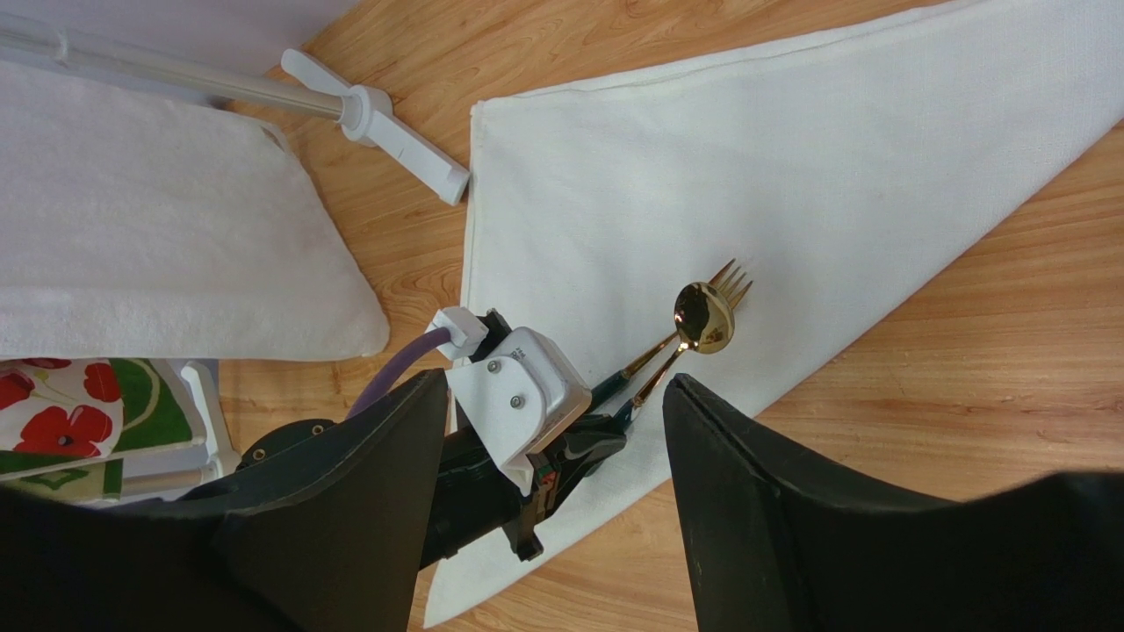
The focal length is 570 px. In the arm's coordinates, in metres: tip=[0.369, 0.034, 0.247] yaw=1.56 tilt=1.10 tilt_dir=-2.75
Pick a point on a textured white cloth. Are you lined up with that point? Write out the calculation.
Textured white cloth: at (825, 154)
Where the gripper would land if lowered straight down: (795, 368)
Error right in the picture ≈ 0.023 m
Error up in the picture ≈ 0.122 m
Picture right, in the arm's axes = (cos(yaw), sin(yaw)) = (cos(1.56), sin(1.56)) = (0.011, 1.000)
Picture up, in the arm's axes = (-sin(yaw), cos(yaw)) = (-1.000, 0.011)
Move = error right * picture right + error up * picture up = 0.023 * (0.011, 1.000) + 0.122 * (-1.000, 0.011) = (-0.122, 0.024) m
New position = tip + move = (0.369, 0.034) + (-0.122, 0.024) = (0.247, 0.058) m
Distance to move = sqrt((-0.122)^2 + 0.024^2) = 0.124 m
Lined up (within 0.02 m)? 0.124 >= 0.02, so no
